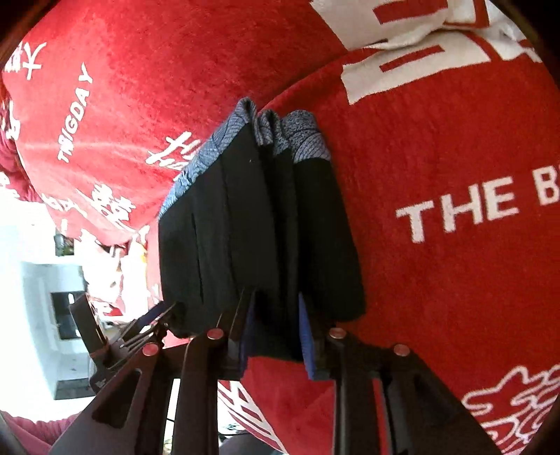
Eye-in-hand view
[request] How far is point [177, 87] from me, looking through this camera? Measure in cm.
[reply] I'd say 16.2 cm.
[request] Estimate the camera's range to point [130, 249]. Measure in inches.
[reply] The camera is 27.9 in from point [130, 249].
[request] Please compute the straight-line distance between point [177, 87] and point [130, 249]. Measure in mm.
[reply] approx 746 mm
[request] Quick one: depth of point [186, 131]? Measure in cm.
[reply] Around 23.5 cm.
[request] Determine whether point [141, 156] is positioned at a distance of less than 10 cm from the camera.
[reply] No
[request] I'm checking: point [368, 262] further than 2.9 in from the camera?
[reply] Yes
